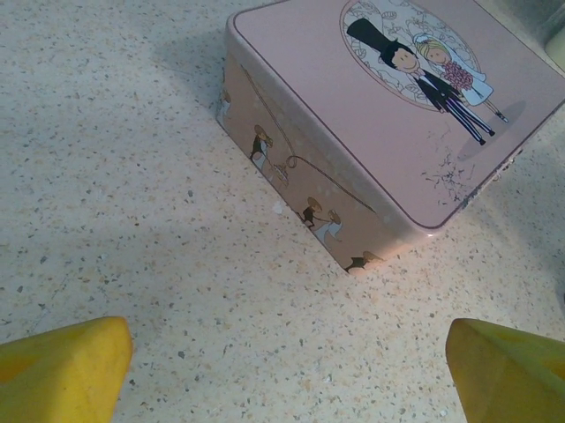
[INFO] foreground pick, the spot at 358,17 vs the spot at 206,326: The spot at 206,326
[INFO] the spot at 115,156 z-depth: 23.8 centimetres
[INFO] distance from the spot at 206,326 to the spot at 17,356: 14.1 centimetres
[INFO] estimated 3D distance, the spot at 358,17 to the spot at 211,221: 17.9 centimetres
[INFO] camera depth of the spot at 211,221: 23.7 centimetres
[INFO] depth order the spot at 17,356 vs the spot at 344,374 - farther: The spot at 344,374
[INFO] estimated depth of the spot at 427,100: 22.4 centimetres
